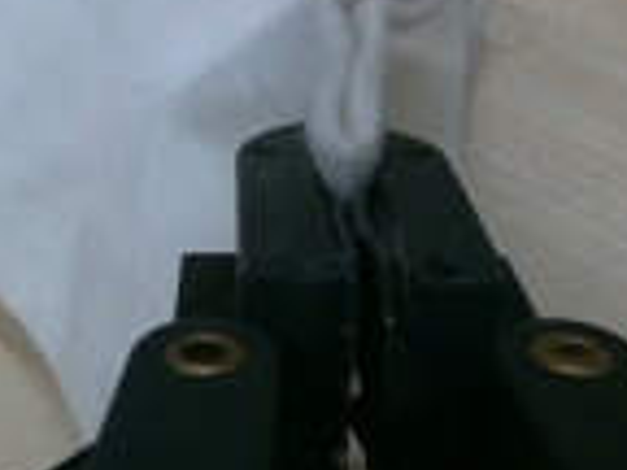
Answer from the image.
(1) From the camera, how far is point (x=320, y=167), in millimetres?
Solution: roughly 96 millimetres
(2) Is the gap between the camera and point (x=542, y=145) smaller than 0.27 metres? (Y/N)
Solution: Y
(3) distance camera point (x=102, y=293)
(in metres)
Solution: roughly 0.131 metres
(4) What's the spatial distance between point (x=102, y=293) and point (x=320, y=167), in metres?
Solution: roughly 0.049 metres
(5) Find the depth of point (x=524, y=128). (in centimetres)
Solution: roughly 15.4 centimetres
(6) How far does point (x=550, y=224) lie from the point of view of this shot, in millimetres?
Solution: roughly 147 millimetres
